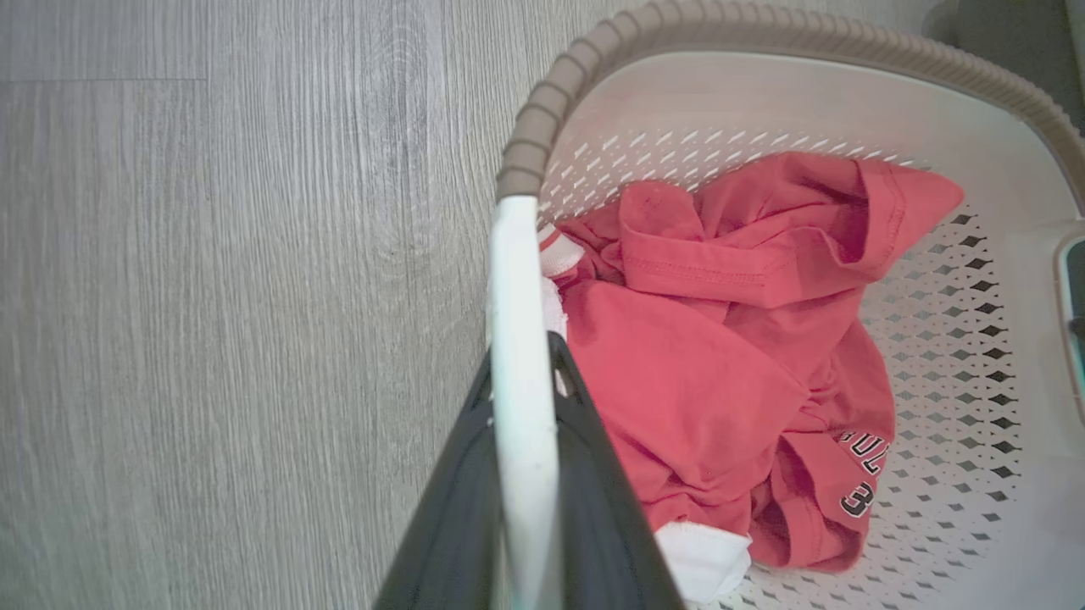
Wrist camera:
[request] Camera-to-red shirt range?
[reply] 188 mm
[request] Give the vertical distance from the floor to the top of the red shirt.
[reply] 124 mm
